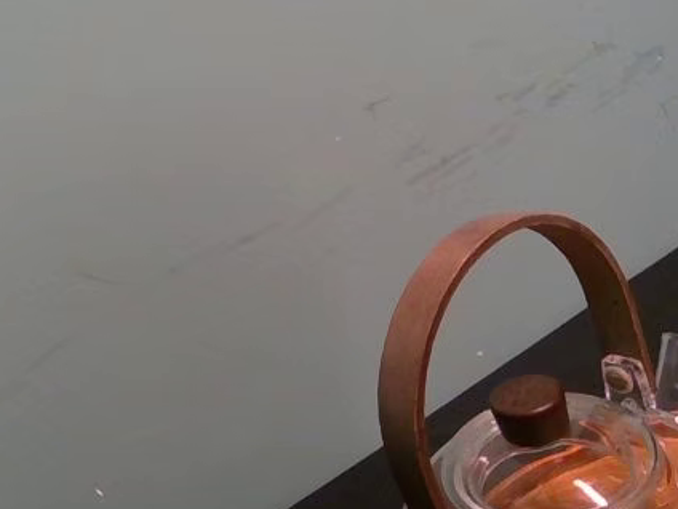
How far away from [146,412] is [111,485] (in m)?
0.05

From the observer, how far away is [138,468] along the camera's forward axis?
0.39 meters

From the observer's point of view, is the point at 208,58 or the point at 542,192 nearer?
the point at 208,58

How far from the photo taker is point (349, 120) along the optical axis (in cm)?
41.5

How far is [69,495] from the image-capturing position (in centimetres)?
37.1

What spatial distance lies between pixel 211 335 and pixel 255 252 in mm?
59

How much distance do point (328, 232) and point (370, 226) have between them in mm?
31

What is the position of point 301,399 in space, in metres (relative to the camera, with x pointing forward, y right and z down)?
(0.423, -0.026, 0.096)

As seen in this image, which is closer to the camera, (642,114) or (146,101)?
(146,101)

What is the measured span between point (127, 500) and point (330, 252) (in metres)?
0.20

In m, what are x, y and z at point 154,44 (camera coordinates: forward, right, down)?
(0.360, -0.108, -0.123)

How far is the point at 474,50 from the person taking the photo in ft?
1.47

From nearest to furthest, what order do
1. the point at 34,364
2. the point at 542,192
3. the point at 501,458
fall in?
the point at 501,458
the point at 34,364
the point at 542,192

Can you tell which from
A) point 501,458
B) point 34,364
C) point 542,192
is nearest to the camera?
point 501,458

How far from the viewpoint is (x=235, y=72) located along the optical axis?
0.38 meters

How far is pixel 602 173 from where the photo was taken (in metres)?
0.51

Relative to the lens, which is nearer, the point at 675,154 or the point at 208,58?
the point at 208,58

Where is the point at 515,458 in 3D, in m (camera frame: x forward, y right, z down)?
(0.221, 0.059, 0.069)

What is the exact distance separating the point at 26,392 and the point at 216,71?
0.22m

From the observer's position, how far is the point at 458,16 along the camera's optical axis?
1.445 feet

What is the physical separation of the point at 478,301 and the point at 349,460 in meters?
0.14

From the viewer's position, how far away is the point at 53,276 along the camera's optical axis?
1.159 feet

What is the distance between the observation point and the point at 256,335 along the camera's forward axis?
40.5cm
